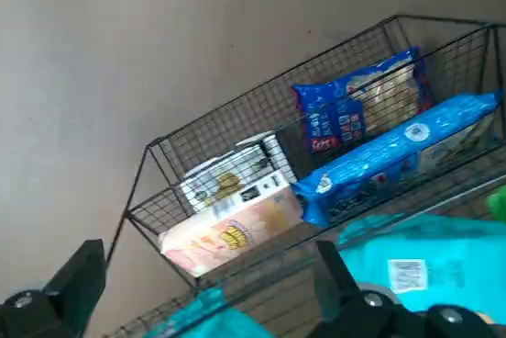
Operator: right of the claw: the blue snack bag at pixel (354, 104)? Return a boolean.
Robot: true
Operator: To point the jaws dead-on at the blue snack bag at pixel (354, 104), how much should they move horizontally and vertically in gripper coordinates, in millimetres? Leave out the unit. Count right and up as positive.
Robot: (178, 36)
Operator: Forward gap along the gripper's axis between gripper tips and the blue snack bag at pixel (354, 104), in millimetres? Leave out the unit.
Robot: 345
